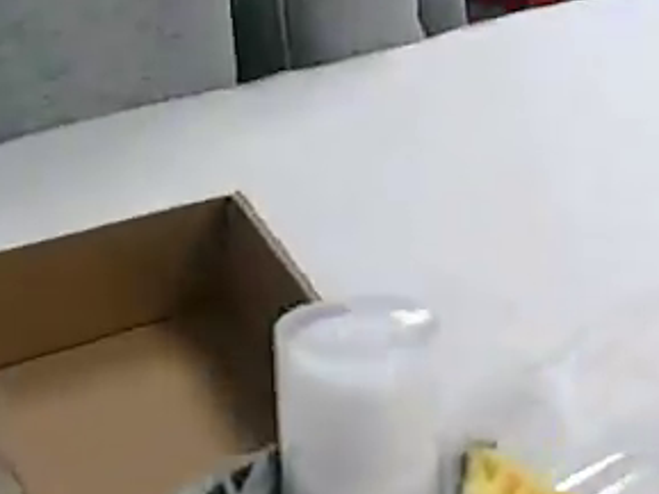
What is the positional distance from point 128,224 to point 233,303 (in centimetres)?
5.3

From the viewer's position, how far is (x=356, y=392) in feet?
0.363

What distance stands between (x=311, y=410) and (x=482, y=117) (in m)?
0.415

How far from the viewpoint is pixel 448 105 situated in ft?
1.705

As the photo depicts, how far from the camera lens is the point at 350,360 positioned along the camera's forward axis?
11.1cm

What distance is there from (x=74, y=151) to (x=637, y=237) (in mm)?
255

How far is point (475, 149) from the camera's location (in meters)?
0.491

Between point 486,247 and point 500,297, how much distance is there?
31 mm

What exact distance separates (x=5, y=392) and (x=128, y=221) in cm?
7.4

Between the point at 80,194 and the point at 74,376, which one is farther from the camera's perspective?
the point at 80,194

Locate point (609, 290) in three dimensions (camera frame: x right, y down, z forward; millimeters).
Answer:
(115, 18, 417)

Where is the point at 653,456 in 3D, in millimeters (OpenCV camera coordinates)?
(113, 73, 350)

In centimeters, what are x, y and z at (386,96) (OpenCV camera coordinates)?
(2.9, -7.6, 52.3)

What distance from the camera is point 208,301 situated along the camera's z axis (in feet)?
1.309

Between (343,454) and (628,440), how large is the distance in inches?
10.55

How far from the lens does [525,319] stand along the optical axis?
1.320 feet

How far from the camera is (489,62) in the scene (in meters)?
0.555

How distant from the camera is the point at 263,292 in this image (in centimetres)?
36.0

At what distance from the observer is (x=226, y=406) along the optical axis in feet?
1.195
